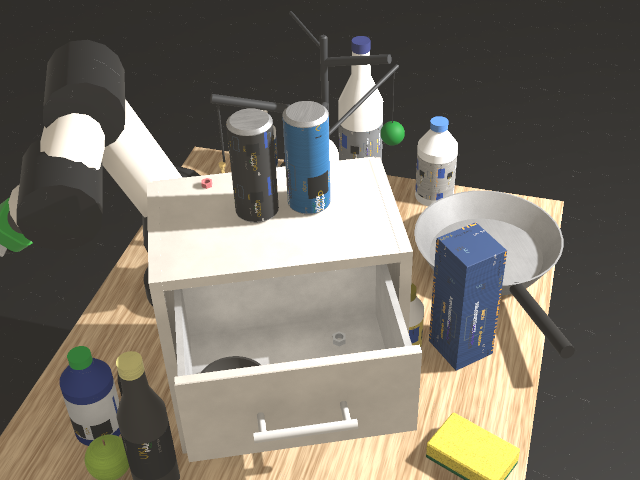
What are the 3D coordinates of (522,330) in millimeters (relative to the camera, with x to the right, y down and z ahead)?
(308, 138, 1402)

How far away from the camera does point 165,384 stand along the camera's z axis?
4.392ft

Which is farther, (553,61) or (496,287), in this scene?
(553,61)

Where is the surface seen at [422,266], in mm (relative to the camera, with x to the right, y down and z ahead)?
(169, 44, 1517)

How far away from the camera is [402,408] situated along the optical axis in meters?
1.029

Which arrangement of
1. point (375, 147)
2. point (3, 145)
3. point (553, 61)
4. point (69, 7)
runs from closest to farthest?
point (375, 147), point (3, 145), point (553, 61), point (69, 7)

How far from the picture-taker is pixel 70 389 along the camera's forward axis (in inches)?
46.96

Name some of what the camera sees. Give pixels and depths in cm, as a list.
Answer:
- ball (392,133): 149.2 cm
- bottle (436,163): 157.3 cm

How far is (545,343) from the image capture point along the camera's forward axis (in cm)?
231.8

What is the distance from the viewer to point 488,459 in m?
1.190

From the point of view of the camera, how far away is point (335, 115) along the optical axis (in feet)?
10.286

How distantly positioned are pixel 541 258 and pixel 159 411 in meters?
0.713

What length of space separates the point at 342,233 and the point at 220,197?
0.554ft

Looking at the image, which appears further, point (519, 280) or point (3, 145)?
point (3, 145)

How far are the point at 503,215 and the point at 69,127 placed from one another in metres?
0.765

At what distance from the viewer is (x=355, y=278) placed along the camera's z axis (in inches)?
45.60

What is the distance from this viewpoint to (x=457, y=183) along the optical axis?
2.829m

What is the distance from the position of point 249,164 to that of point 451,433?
18.05 inches
